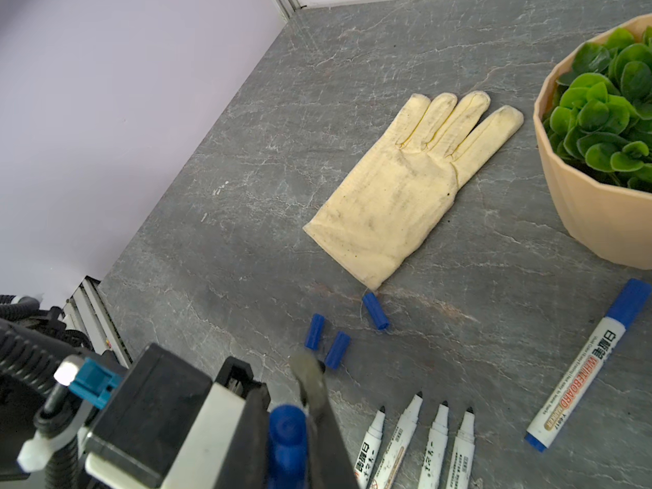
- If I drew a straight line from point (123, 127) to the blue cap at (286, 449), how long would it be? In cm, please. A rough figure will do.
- roughly 70 cm
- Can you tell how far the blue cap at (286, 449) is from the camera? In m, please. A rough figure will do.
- roughly 0.08 m
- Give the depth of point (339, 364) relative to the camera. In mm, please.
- roughly 370 mm
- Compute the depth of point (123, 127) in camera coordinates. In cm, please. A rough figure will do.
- roughly 61 cm
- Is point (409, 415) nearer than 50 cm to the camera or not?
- yes
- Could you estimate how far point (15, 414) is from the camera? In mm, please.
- roughly 133 mm
